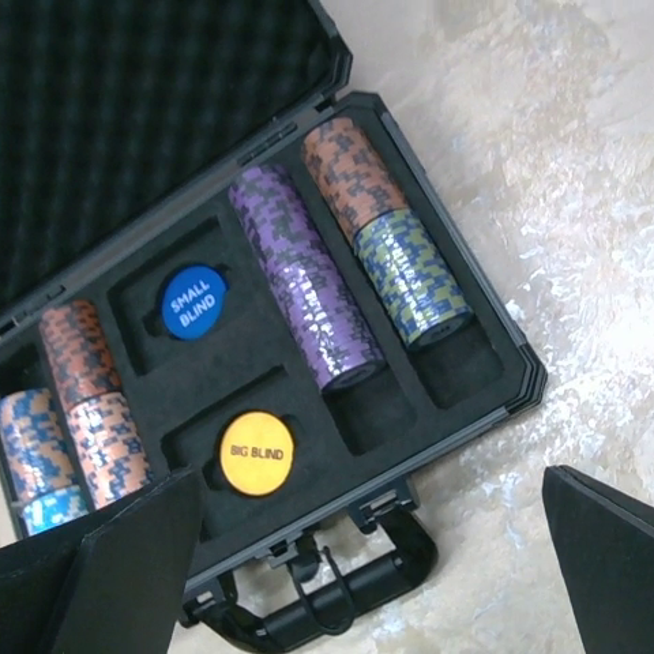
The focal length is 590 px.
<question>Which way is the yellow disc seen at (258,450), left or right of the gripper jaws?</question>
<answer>The yellow disc seen at (258,450)? left.</answer>
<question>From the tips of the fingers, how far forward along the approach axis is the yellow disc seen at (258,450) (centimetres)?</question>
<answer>13 cm in the pointing direction.</answer>
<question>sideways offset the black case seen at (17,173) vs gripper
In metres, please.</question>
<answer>My estimate is 0.22 m left.</answer>
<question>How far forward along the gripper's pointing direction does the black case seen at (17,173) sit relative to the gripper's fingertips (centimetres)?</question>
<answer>About 26 cm, forward only.</answer>
